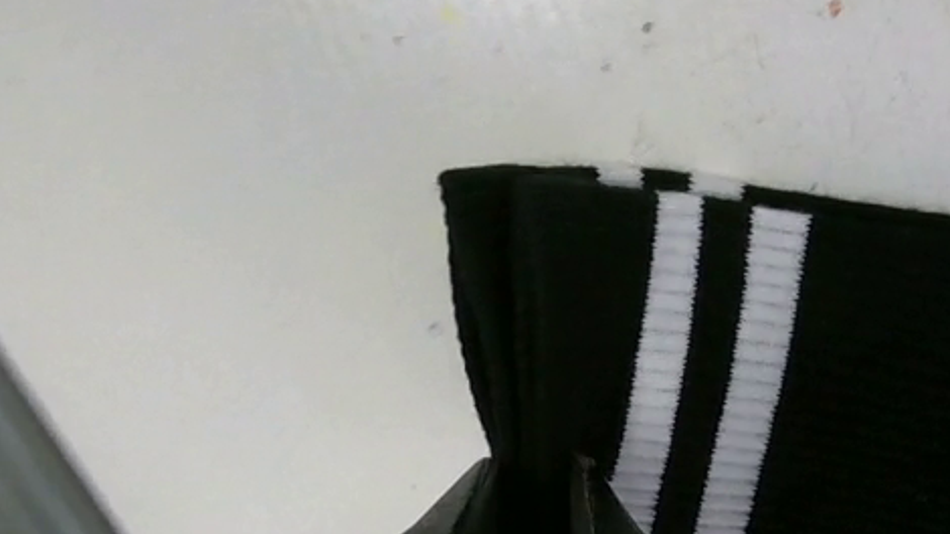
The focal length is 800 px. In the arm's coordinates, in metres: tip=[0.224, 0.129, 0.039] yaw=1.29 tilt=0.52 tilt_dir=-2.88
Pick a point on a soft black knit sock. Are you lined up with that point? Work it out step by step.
Soft black knit sock: pixel (934, 403)
Spot straight below the gripper: (534, 477)
Offset right in the picture ≈ 0.069 m
Offset up in the picture ≈ 0.016 m
Picture right, in the arm's axes = (cos(yaw), sin(yaw)) = (cos(1.29), sin(1.29)) = (0.277, 0.961)
Picture up, in the arm's axes = (-sin(yaw), cos(yaw)) = (-0.961, 0.277)
Move = offset right × picture right + offset up × picture up = 0.069 × (0.277, 0.961) + 0.016 × (-0.961, 0.277) = (0.004, 0.071) m
Goal = tip + move = (0.224, 0.129) + (0.004, 0.071) = (0.228, 0.200) m
Distance to move = √(0.004² + 0.071²) = 0.071 m
Lined up (within 0.02 m)? 0.071 ≥ 0.02, so no
